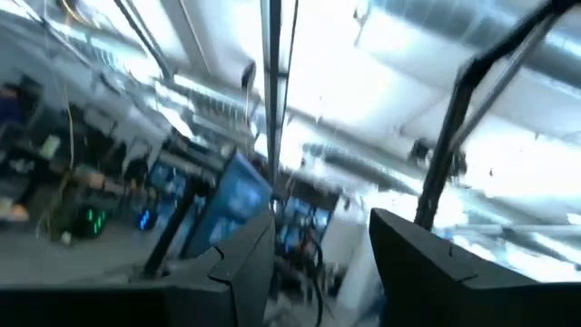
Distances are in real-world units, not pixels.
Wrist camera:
The distance of the spot at pixel (191, 187) from the spot at pixel (352, 213) is about four hundred twenty-six centimetres.
The distance from the camera to the spot at pixel (191, 187) is one hundred thirteen centimetres.
Of the spot at pixel (352, 213) and the spot at pixel (96, 253), the more distant from the viewpoint is the spot at pixel (352, 213).
In the depth comparison of the spot at pixel (495, 142) and the spot at pixel (213, 111), the closer one is the spot at pixel (495, 142).
Of the spot at pixel (53, 203) and the spot at pixel (178, 166), the shallower in depth is the spot at pixel (53, 203).
